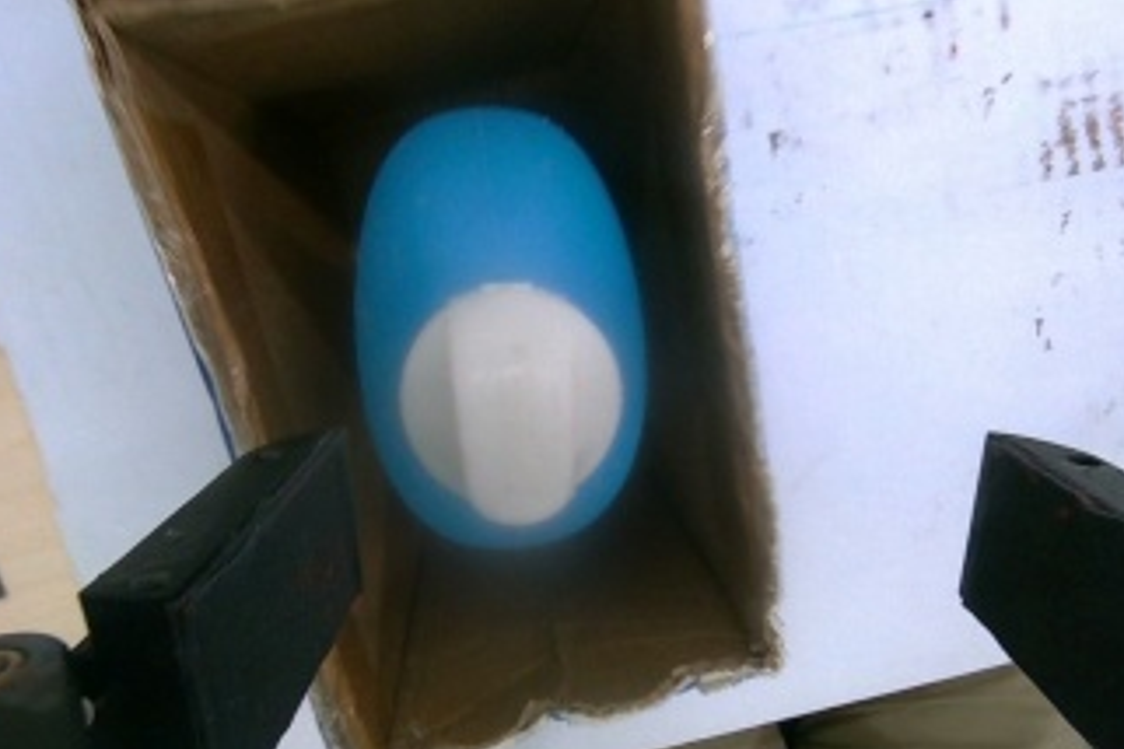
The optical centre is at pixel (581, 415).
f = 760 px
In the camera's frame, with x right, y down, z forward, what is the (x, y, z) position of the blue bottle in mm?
(-12, -17, 115)
